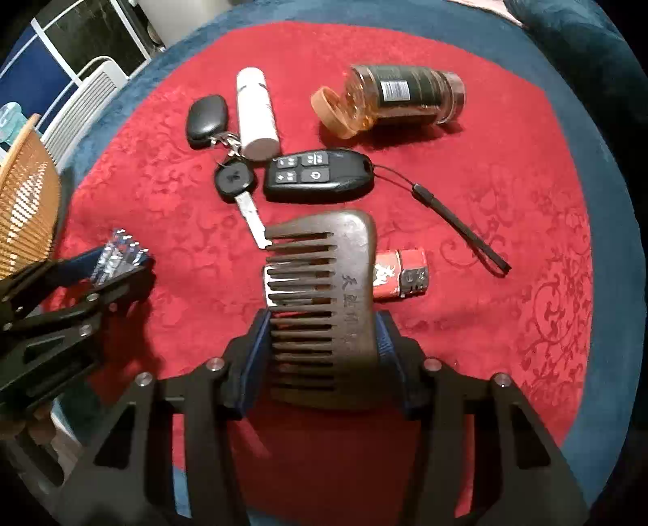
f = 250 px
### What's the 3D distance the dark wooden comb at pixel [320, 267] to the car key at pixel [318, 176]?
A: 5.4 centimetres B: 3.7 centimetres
A: 5.4 centimetres

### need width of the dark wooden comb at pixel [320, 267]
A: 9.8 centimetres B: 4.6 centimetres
B: 4.6 centimetres

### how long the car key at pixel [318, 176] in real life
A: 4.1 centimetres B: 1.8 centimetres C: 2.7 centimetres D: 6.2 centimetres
D: 6.2 centimetres

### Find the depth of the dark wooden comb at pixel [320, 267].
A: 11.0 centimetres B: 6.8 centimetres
A: 11.0 centimetres

